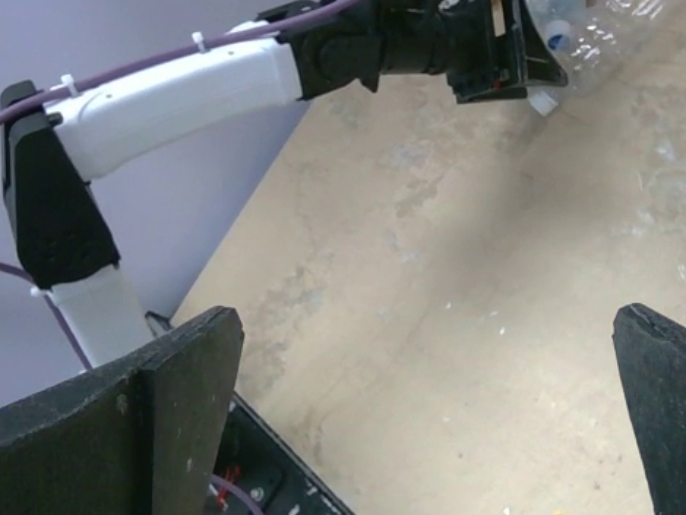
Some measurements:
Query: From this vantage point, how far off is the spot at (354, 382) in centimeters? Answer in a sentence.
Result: Relative to the camera, the spot at (354, 382) sits at a depth of 70.0 cm.
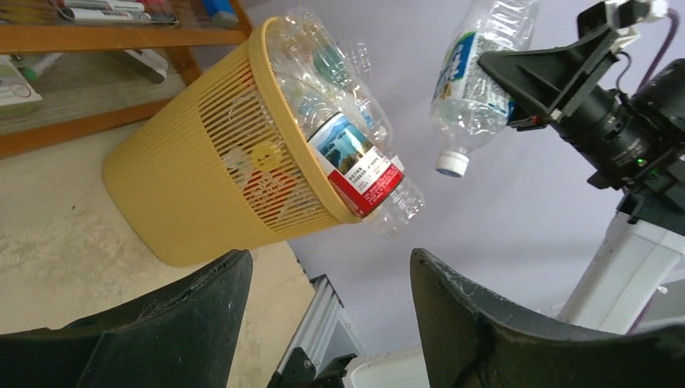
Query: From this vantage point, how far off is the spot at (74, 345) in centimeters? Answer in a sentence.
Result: Relative to the camera, the spot at (74, 345) sits at a depth of 5.1 cm.
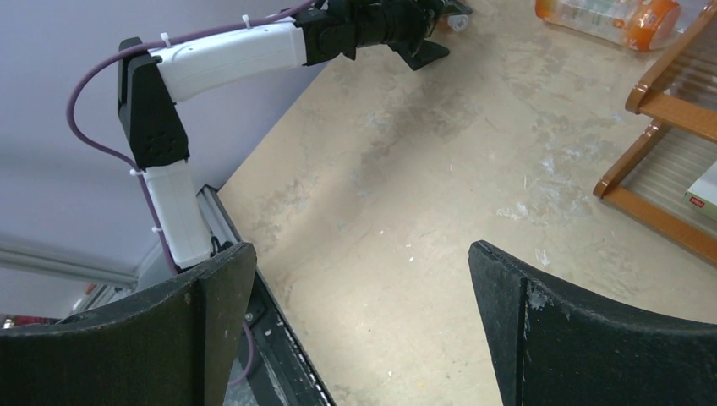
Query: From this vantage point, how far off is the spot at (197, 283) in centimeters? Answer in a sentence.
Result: Relative to the camera, the spot at (197, 283) sits at a depth of 9.8 cm.
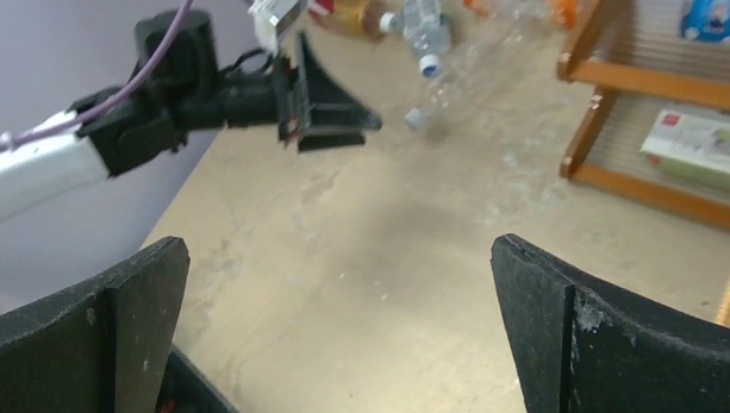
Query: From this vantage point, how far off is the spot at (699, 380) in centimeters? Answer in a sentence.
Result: Relative to the camera, the spot at (699, 380) sits at a depth of 6.5 cm.
